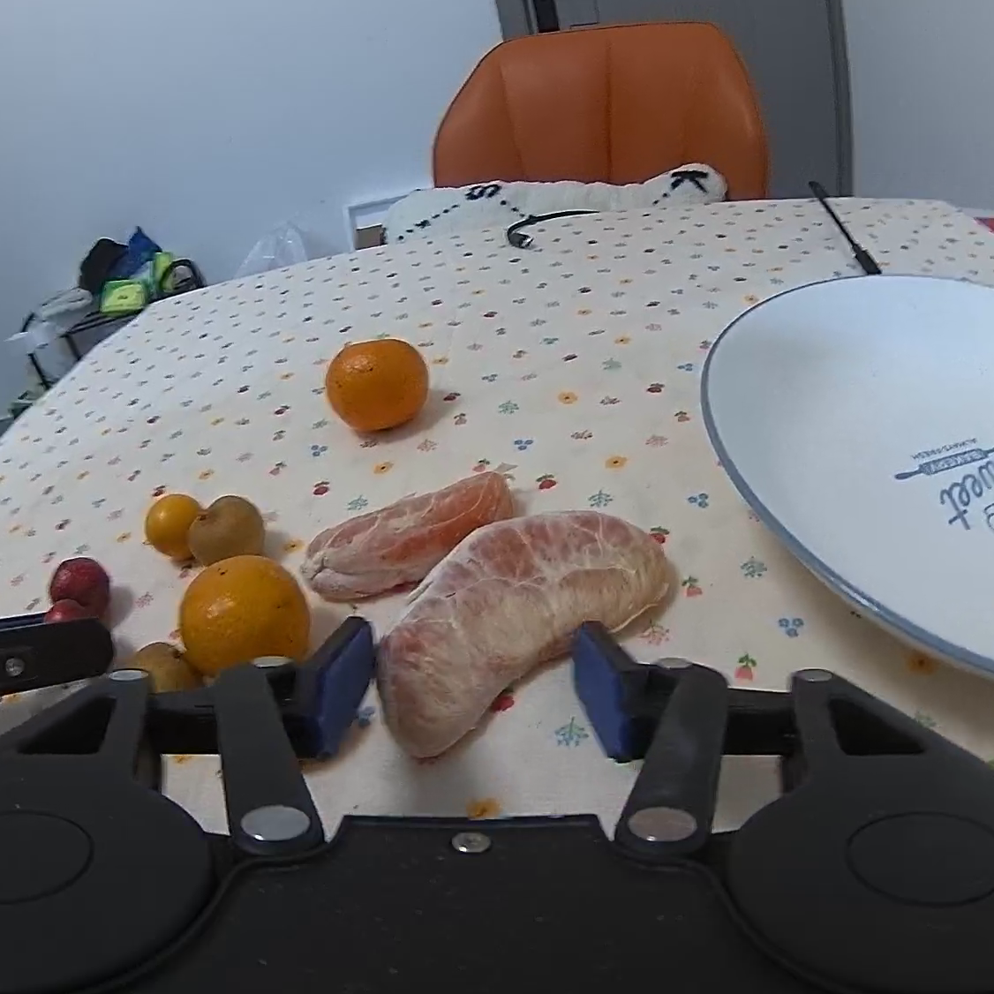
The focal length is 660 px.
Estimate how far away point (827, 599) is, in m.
0.164
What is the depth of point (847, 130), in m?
1.353
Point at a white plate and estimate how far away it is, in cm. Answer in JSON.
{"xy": [949, 449], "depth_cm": 18.9}
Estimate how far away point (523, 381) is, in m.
0.283
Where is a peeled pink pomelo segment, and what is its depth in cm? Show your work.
Location: (503, 605)
Edges: (460, 544), (541, 662)
Span in the image = sqrt((541 - 460)**2 + (662 - 544)**2) = 143 px
Physical span ~ 3.8 cm
Distance from the camera = focal length * physical span / span in the image = 660 * 3.8 / 143 = 17.5 cm
